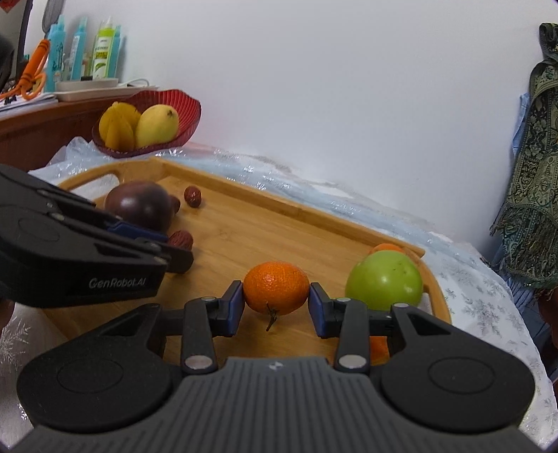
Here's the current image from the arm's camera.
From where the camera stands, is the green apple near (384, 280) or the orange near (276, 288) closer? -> the orange
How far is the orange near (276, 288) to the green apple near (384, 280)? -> 8.0 cm
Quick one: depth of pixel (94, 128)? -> 38.9 cm
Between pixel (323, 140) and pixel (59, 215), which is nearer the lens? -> pixel (59, 215)
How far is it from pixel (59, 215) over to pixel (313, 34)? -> 59.3 cm
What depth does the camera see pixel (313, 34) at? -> 46.8 cm
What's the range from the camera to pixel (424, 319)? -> 7.8 cm
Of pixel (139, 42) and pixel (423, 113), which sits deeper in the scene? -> pixel (139, 42)
